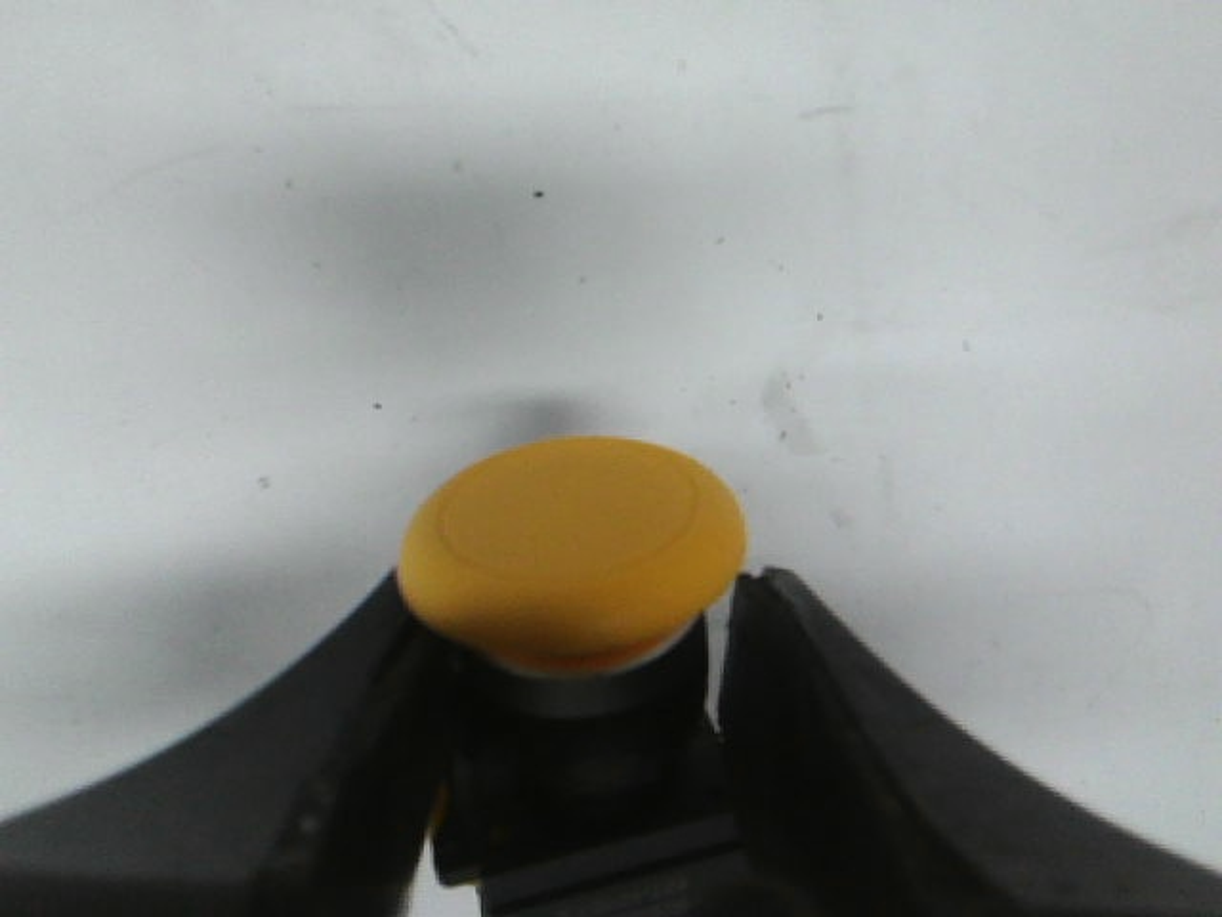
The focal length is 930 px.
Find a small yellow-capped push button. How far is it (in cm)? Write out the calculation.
Location: (569, 553)
Endpoints: (401, 554), (743, 554)
Size in pixels = 743 - 401 = 342 px
Real size ~ 3.7 cm
Depth = focal length * real size / size in pixels = 930 * 3.7 / 342 = 10.1 cm
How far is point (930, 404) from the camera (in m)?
0.181
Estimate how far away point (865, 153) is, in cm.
17.3
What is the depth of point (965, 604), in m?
0.188
